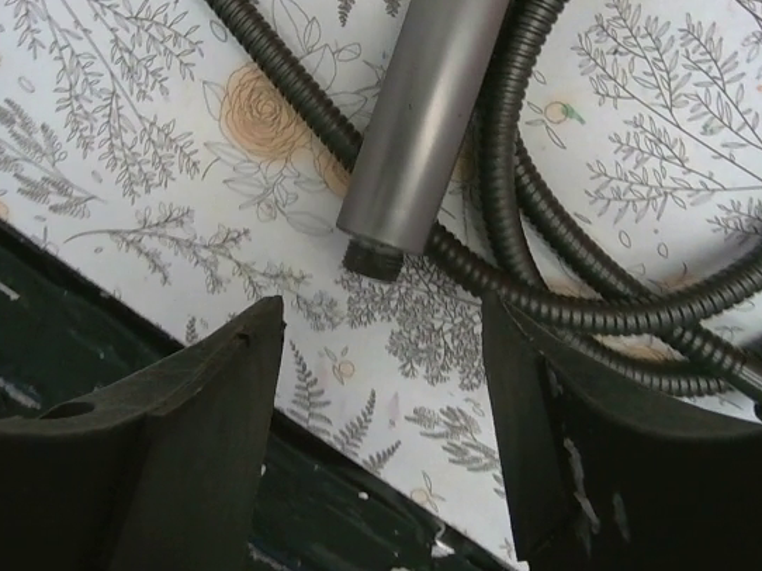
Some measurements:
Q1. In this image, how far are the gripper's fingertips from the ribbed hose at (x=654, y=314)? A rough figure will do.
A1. 11 cm

